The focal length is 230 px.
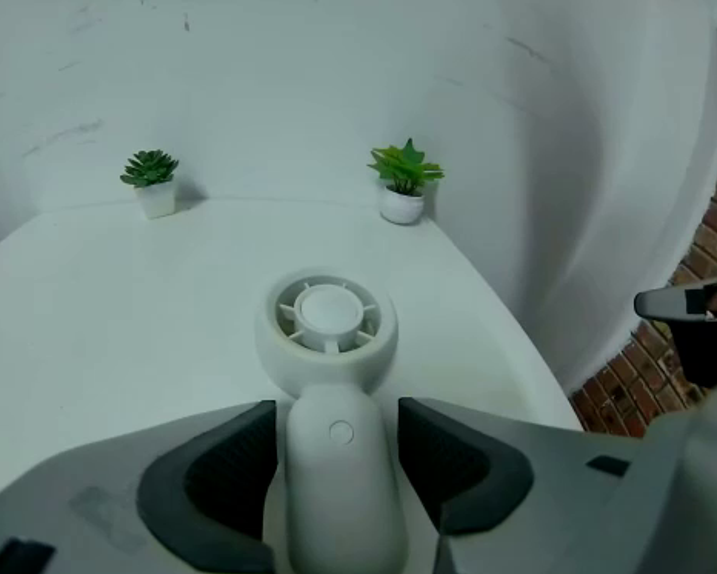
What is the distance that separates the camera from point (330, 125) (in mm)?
267

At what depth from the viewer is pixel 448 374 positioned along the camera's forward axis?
0.457 feet

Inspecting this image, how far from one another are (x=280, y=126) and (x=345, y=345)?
0.299m

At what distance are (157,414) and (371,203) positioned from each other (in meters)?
0.343

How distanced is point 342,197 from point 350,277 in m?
0.256

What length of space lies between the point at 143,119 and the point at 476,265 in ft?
1.989

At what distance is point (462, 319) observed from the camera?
183 millimetres

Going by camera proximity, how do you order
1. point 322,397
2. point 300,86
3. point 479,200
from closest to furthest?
point 322,397
point 300,86
point 479,200

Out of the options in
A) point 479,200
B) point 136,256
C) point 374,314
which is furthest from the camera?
point 479,200

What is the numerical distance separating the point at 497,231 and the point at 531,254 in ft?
0.405

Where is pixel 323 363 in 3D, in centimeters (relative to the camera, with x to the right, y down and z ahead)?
(-1.3, 3.0, 8.6)

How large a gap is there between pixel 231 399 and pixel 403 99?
0.368m

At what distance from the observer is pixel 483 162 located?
0.323 m

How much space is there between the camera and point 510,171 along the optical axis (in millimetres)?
335

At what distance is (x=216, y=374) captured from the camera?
0.362 feet

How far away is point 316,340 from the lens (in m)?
0.094

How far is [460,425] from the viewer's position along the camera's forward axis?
2.65 inches

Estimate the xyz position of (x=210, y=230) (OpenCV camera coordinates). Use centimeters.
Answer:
(-16.4, -6.5, 22.5)

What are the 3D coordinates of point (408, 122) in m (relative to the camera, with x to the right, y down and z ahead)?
(0.072, -0.224, 0.279)

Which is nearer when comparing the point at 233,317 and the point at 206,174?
the point at 233,317

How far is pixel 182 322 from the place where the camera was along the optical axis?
0.130 m

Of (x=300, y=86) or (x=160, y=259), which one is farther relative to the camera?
(x=300, y=86)

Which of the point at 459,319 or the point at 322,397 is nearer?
the point at 322,397
